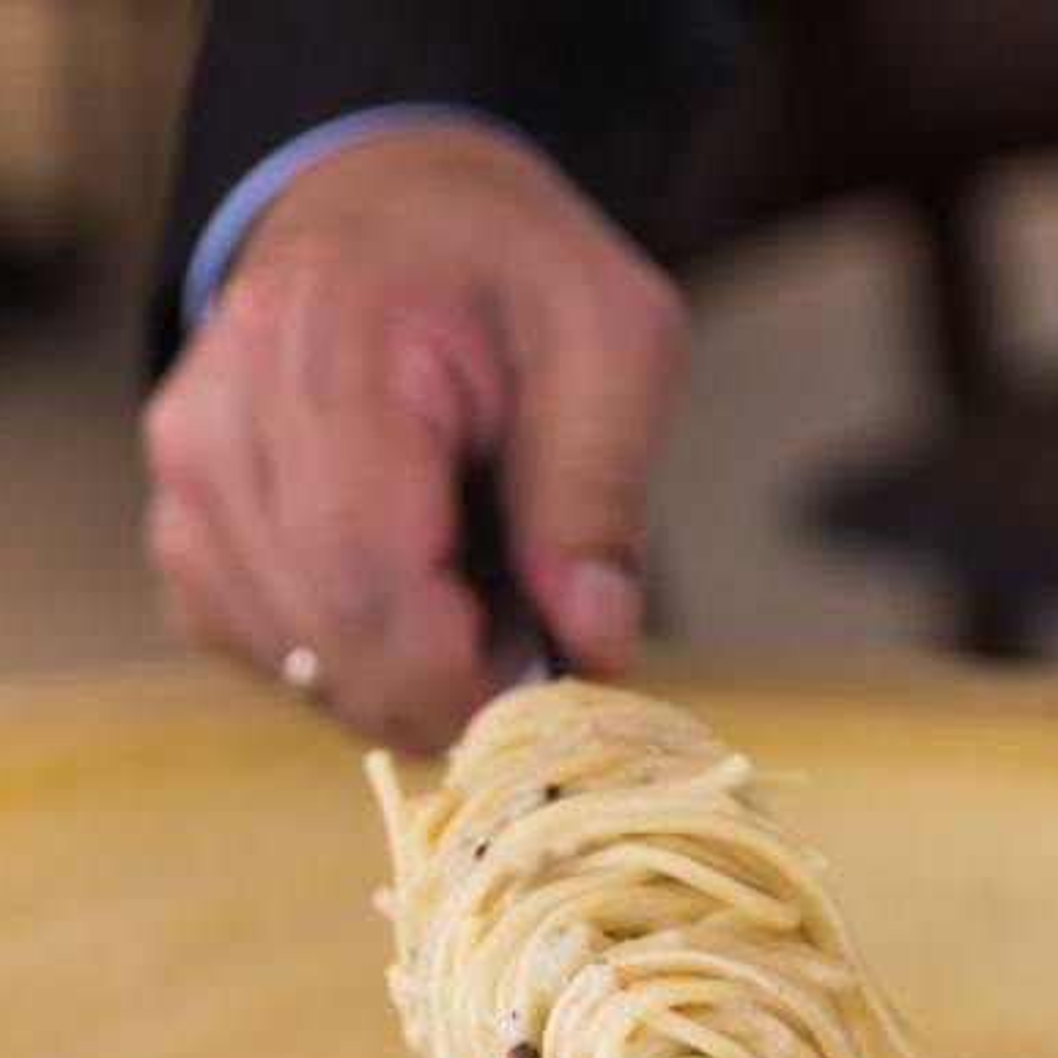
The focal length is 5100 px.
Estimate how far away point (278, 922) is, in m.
0.845
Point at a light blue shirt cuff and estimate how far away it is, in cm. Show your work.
Pixel: (283, 174)
Endpoints: (182, 278), (456, 105)
Size in pixels = sqrt((456 - 182)**2 + (278 - 105)**2) = 324 px
Physical size ~ 5.5 cm
Depth = focal length * physical size / size in pixels = 5100 * 5.5 / 324 = 86.6 cm
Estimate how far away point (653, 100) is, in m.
0.893
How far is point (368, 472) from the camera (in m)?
0.802
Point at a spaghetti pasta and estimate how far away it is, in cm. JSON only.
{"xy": [653, 1042], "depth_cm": 70.6}
